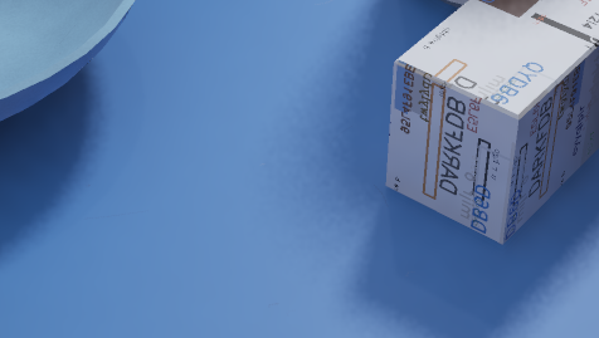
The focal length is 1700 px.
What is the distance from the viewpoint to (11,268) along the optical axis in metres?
0.43

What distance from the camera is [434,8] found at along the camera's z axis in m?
0.52

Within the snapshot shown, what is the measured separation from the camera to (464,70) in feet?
1.40

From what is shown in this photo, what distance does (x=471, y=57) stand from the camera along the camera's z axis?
43.2cm

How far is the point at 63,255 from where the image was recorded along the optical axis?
43.8 cm
